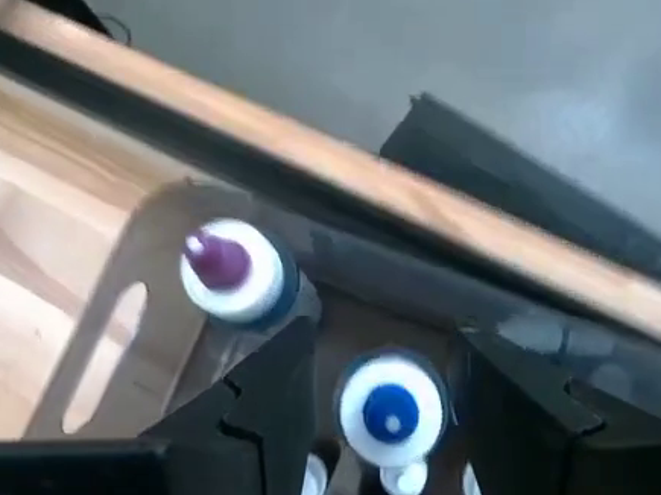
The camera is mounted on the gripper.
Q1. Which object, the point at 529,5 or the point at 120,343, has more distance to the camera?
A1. point at 529,5

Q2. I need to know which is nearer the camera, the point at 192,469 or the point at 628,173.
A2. point at 192,469

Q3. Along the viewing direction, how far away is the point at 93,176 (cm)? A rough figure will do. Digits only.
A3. 26

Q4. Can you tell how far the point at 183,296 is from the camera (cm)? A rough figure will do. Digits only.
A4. 24

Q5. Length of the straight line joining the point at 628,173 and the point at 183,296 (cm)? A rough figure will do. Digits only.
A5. 114

